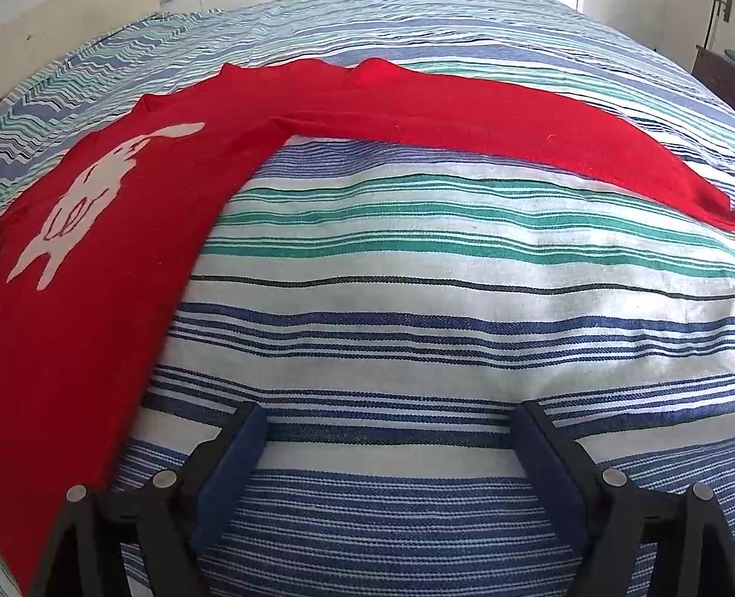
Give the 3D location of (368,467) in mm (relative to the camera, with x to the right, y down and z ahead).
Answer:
(0, 47, 90)

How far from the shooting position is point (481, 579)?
0.215 feet

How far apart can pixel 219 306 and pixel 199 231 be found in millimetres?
49

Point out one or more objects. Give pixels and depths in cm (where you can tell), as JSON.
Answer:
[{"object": "red knitted sweater", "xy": [115, 240], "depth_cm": 16.5}, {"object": "white rabbit design", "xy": [92, 194]}, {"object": "striped bed cover", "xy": [439, 291], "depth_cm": 12.2}]

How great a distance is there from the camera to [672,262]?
0.382ft

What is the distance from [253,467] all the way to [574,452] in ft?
0.290

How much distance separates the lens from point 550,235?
0.436ft

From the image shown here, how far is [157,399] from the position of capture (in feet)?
0.354

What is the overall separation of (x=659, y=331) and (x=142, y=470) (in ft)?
0.645

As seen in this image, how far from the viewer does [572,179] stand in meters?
0.154

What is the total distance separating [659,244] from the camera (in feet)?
0.405

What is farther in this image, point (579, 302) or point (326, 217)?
point (326, 217)

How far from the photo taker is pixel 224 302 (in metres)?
0.131

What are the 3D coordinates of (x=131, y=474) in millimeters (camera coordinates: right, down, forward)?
(-84, 60, 90)

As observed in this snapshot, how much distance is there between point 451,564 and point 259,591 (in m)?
0.054

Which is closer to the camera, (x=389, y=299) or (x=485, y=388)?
(x=485, y=388)

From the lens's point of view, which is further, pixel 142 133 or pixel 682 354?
pixel 142 133

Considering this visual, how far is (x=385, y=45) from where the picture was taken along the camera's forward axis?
0.324 meters
